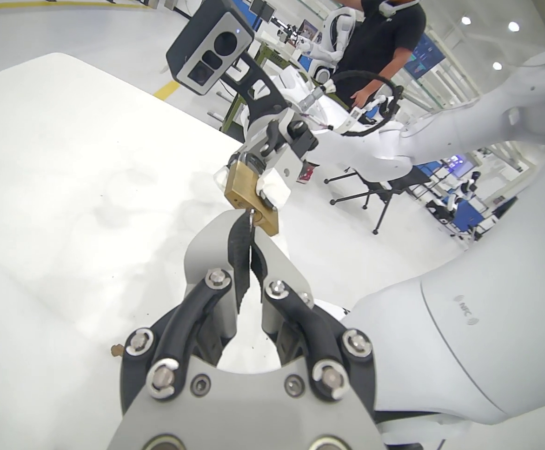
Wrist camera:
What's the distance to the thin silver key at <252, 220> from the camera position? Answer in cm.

13.1

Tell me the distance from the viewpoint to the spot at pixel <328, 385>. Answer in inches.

2.2

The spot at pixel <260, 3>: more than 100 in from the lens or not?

Yes

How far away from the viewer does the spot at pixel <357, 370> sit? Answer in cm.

6.6

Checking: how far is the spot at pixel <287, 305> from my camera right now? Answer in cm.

8.1

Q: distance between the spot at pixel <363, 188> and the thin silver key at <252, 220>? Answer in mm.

3626

